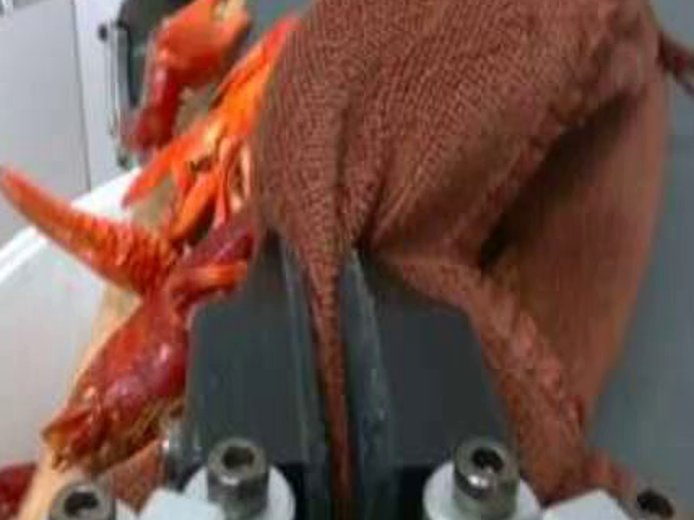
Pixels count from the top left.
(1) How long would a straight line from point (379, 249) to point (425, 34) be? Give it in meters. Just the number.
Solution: 0.030
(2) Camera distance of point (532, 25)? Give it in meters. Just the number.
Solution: 0.142
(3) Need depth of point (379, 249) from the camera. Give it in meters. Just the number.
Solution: 0.133
